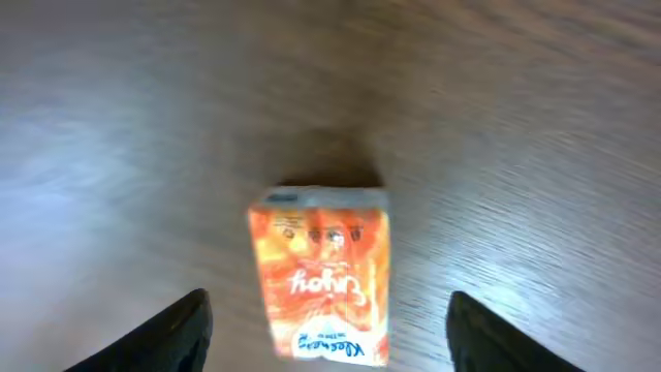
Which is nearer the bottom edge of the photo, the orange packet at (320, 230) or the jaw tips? the jaw tips
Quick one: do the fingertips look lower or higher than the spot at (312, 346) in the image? higher
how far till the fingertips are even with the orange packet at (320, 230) about 2.5 cm
